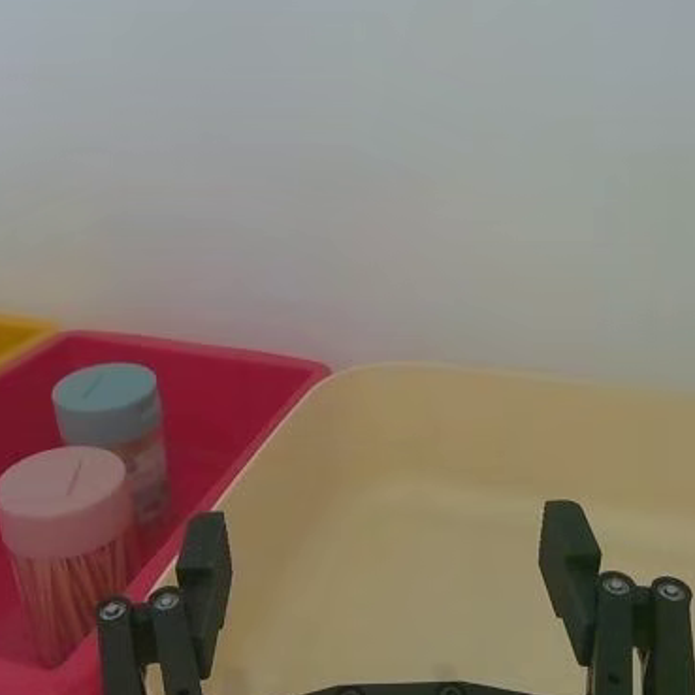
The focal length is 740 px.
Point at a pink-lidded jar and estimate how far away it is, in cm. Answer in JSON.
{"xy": [64, 513], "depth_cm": 27.1}
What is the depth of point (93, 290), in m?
0.49
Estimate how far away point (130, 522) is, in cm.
29.7
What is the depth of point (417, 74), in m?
0.36
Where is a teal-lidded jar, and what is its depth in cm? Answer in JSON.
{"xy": [108, 404], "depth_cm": 34.4}
